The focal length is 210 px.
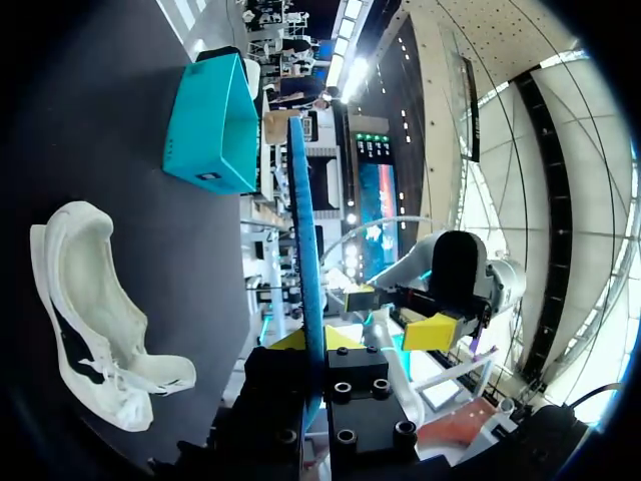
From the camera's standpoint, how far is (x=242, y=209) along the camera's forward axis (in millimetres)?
2464

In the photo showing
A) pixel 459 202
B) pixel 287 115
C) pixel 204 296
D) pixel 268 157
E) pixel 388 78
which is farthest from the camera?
pixel 388 78

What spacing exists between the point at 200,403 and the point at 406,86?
796.0 cm

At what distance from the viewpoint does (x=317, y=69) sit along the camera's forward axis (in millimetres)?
4975

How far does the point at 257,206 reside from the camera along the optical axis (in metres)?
2.856

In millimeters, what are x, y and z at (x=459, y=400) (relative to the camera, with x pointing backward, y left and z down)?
(-1897, -2004, 2206)

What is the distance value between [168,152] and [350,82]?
7.669m

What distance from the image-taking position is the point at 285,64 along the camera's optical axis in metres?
3.884

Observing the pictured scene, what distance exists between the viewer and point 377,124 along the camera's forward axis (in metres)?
6.247

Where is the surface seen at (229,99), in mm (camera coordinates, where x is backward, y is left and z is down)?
(-513, 282, -464)

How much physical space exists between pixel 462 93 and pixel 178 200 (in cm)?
682.7

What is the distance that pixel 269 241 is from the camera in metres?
2.290

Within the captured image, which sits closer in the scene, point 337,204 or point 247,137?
point 247,137

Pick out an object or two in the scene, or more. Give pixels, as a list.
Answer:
- insole (305, 261)

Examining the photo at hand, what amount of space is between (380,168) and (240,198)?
5391 mm

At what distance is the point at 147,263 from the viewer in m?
0.290

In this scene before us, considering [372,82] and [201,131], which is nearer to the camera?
[201,131]

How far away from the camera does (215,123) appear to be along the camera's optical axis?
1.076 ft
